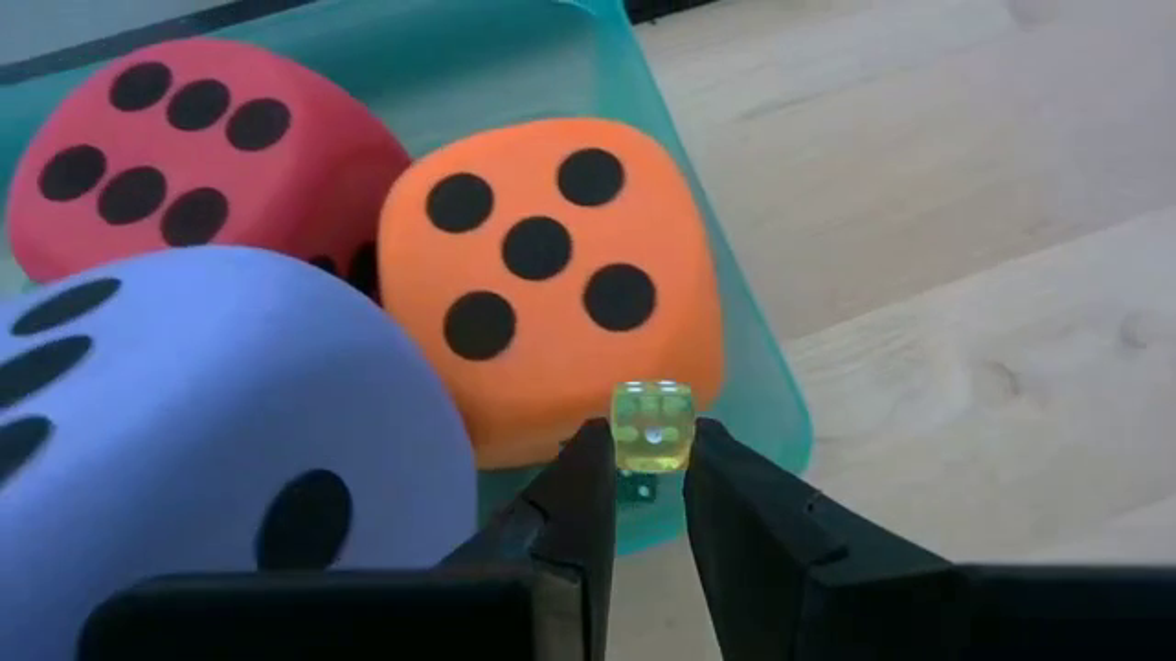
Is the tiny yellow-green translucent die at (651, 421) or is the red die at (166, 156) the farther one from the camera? The red die
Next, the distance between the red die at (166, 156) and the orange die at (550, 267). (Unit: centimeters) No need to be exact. Approximately 10 centimeters
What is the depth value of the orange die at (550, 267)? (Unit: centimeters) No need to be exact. Approximately 14 centimeters
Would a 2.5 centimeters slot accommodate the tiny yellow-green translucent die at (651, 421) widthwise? Yes
